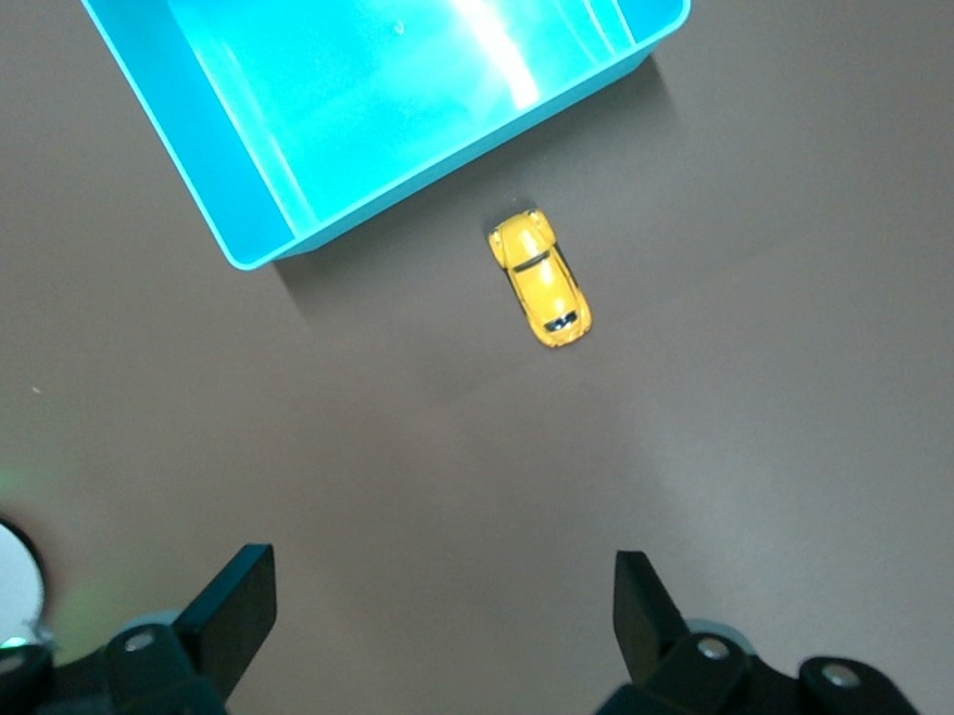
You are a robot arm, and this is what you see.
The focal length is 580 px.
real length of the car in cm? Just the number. 10.5
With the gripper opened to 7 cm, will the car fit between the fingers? Yes
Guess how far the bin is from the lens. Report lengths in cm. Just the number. 44.3
